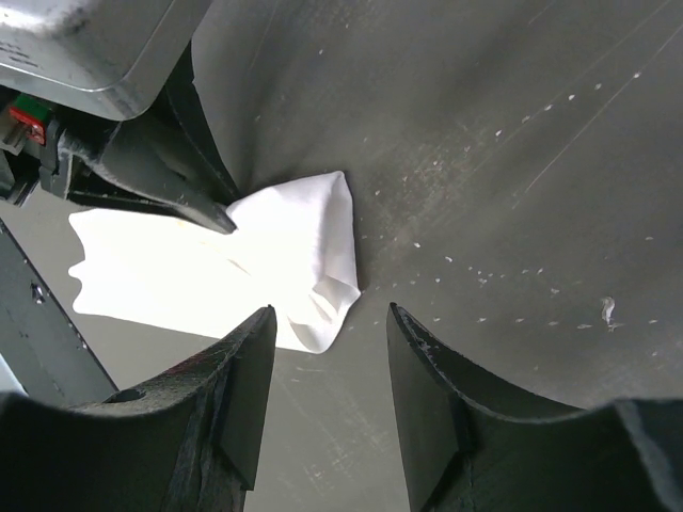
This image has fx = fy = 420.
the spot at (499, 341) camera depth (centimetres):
18.6
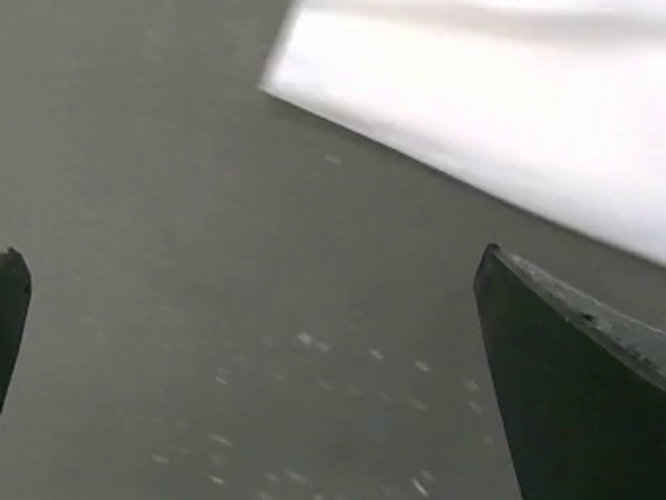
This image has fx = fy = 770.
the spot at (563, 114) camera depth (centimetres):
23.1
